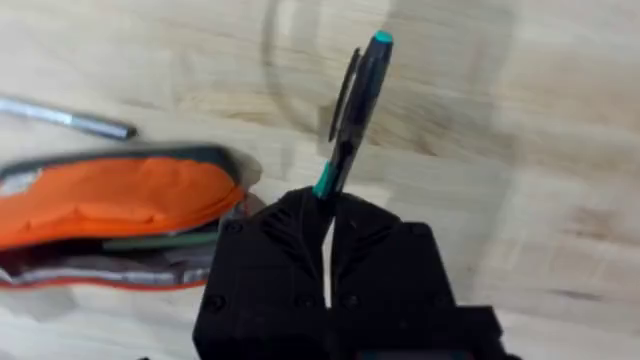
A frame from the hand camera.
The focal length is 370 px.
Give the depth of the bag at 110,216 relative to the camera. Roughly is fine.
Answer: Approximately 0.22 m.
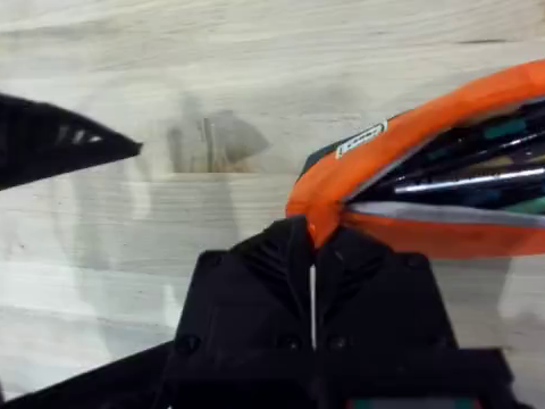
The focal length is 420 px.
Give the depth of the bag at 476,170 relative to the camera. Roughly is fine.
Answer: Approximately 0.24 m.
